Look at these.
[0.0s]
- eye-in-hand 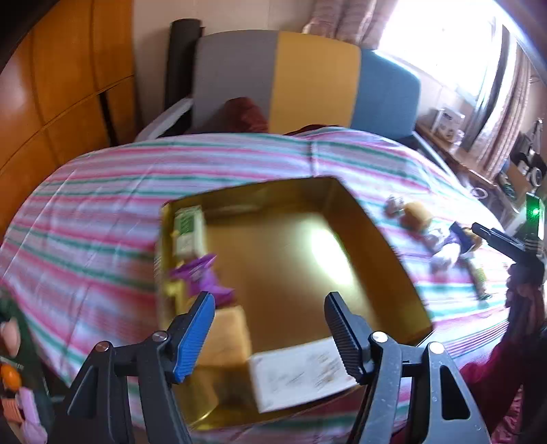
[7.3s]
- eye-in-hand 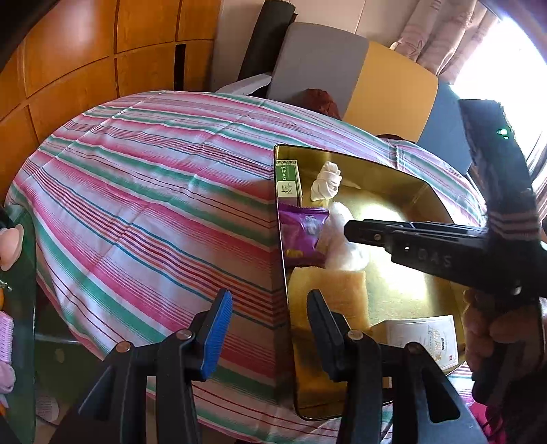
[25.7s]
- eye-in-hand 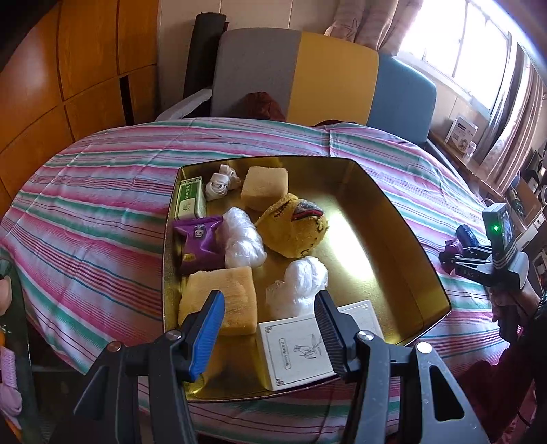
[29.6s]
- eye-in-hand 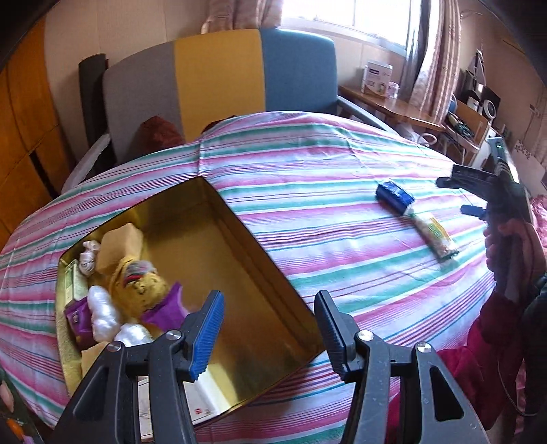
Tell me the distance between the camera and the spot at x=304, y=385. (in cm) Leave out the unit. 16.9
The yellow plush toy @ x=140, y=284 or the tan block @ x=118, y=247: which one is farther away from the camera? tan block
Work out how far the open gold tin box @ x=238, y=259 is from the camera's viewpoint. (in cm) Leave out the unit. 26.2
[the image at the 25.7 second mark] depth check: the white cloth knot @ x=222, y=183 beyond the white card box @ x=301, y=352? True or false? True.
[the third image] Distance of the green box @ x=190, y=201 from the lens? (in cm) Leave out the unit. 23.9
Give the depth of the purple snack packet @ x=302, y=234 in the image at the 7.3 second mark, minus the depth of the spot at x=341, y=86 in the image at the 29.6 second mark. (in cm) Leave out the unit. -83.3
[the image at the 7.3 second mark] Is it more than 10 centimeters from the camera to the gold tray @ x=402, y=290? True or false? True.
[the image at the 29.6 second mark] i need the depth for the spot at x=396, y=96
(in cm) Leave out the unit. 105.4
